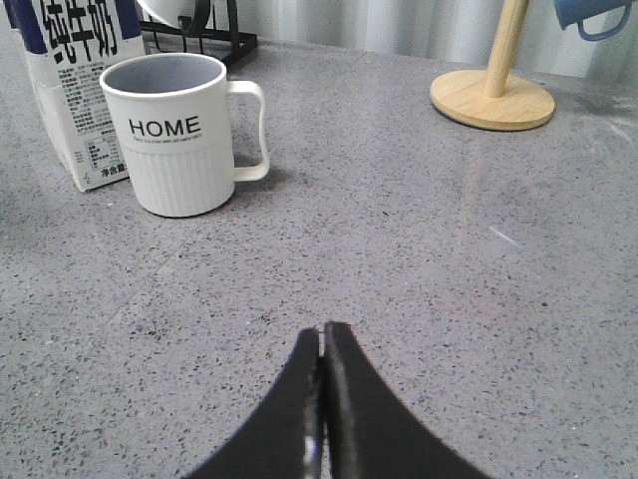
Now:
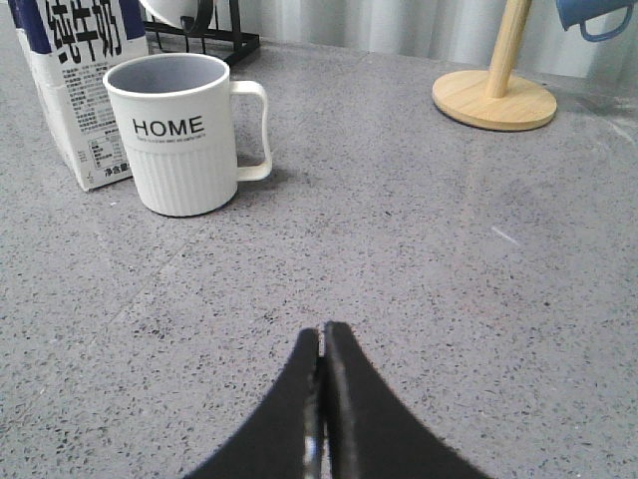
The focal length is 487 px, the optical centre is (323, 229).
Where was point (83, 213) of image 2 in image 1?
[80, 213]
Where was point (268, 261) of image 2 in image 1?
[265, 262]
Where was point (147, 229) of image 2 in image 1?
[143, 229]
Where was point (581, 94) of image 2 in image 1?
[580, 93]
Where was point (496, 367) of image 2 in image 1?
[494, 368]
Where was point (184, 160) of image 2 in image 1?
[181, 160]
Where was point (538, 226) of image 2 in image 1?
[536, 225]
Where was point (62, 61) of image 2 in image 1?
[58, 61]
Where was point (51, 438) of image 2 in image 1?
[47, 440]
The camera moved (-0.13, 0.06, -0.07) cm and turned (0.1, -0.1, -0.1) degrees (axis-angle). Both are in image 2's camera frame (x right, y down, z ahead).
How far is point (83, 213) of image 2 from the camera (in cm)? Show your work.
In image 1: (80, 213)
Lens distortion: small
Without the rotation = (80, 213) rotated by (-0.1, 0.1, 0.1) degrees = (81, 213)
Shift in x = 81 - 83 = -2 px, too small to triangulate
Depth by eye ~ 36.7 cm
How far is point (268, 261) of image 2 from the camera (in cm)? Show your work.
In image 1: (265, 262)
Lens distortion: small
Without the rotation = (265, 262) rotated by (-0.1, 0.1, 0.1) degrees = (266, 263)
Shift in x = 266 - 268 = -2 px, too small to triangulate
Depth by eye ~ 32.2 cm
